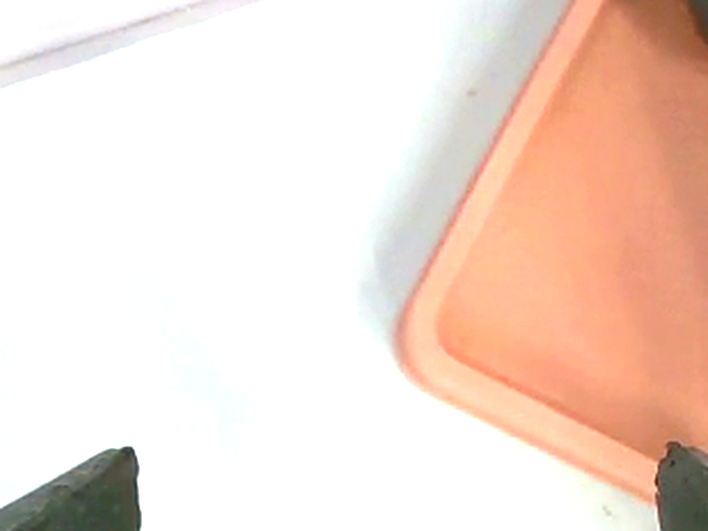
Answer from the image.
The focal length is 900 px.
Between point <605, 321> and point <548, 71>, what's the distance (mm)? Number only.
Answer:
80
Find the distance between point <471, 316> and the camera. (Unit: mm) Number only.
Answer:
287
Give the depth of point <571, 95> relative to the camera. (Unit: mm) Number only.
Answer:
299
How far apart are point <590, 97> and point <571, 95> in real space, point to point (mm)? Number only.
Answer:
6
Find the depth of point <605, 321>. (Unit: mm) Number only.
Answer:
284
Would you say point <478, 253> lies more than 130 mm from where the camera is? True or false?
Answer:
True.
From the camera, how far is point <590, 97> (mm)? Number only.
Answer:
299
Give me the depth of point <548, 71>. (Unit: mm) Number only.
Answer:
282
